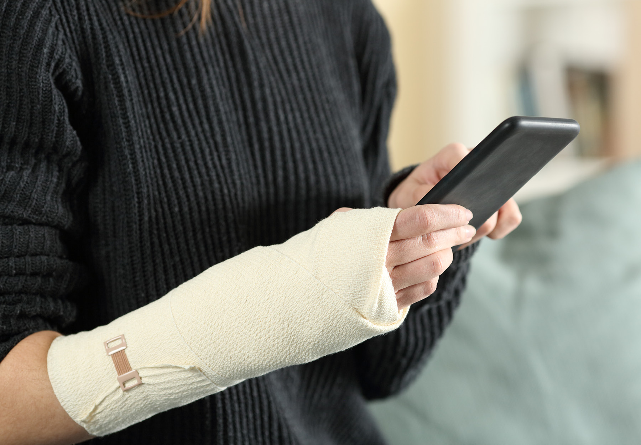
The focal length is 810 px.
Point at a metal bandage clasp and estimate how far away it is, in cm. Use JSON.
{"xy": [122, 363], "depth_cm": 53.8}
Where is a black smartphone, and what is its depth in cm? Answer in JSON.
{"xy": [503, 165], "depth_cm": 53.1}
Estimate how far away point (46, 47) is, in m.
0.567
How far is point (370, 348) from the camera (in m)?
0.738
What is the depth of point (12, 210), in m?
0.548
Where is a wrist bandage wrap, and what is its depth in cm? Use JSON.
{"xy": [234, 323], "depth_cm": 52.6}
